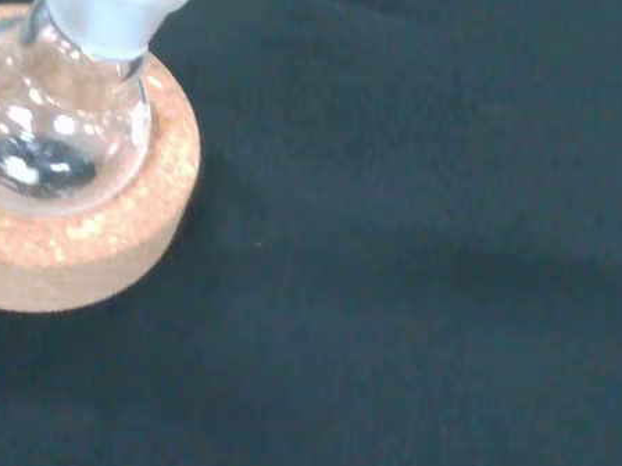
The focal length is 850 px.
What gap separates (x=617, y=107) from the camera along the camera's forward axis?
34.4 centimetres

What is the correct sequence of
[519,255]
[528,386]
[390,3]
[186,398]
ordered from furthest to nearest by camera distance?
[390,3] > [519,255] > [528,386] > [186,398]

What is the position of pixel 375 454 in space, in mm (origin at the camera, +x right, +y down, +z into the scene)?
(18, 64, 241)

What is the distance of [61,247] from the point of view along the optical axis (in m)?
0.20

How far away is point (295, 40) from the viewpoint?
30.1 cm

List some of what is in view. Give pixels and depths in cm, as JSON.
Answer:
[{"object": "cork stand", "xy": [50, 244], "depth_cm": 20.4}]

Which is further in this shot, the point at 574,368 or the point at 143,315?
the point at 574,368

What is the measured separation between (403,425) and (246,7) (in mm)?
154

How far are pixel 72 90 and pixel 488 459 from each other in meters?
0.16

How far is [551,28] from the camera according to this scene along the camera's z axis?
0.35m

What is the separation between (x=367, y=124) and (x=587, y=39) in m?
0.12

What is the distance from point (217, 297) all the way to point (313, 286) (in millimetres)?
30

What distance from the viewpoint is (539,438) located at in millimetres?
261

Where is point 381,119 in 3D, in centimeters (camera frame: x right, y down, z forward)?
(2.5, -4.0, 29.8)

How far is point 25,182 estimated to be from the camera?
0.20m

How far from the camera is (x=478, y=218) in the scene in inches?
11.54

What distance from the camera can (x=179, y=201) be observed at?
22.0 centimetres

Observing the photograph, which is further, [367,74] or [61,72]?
[367,74]
